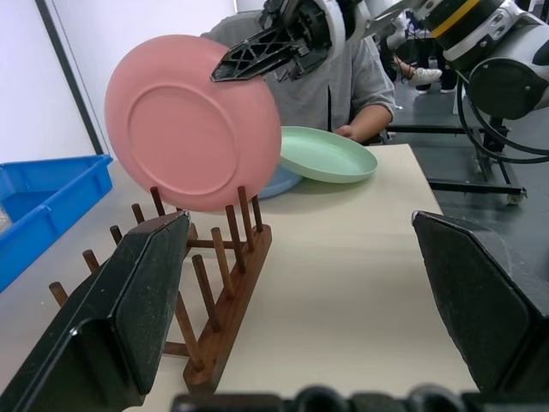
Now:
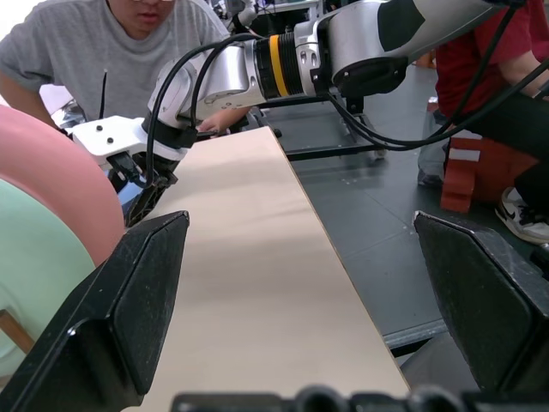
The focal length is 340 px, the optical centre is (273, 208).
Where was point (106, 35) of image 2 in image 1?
hidden
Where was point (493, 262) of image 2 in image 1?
on the gripper
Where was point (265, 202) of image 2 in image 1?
[396, 208]
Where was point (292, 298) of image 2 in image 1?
[413, 290]
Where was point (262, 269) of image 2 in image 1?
[387, 261]
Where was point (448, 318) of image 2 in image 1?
on the gripper
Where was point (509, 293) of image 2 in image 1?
on the gripper
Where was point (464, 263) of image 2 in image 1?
on the gripper
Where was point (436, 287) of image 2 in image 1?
on the gripper
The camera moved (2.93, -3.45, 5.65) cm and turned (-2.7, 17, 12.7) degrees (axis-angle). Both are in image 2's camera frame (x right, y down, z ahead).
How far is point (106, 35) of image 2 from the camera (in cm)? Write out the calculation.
Same point in image 1: hidden, so can't triangulate
Depth by eye ~ 81.1 cm
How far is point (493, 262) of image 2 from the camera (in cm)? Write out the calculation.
Same point in image 1: it moves with the camera, so can't triangulate
Depth by eye ~ 6.8 cm
